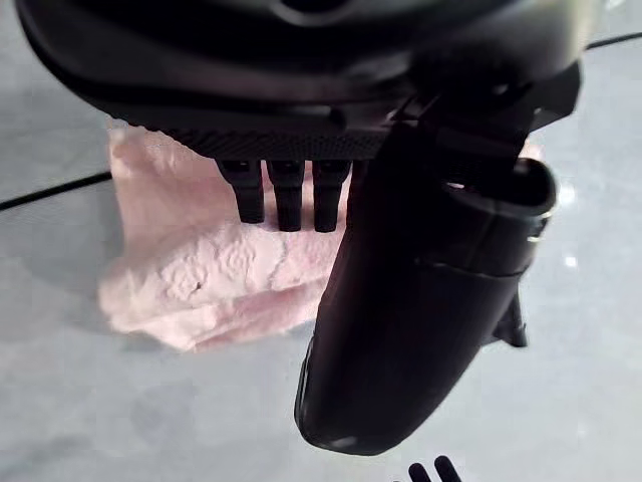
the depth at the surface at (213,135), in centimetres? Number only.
6.7
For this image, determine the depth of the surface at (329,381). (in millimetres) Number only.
74
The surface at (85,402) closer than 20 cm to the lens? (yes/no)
No
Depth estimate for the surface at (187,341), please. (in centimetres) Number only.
28.8
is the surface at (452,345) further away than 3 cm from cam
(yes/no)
Yes
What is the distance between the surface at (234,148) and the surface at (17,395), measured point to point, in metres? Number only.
0.488
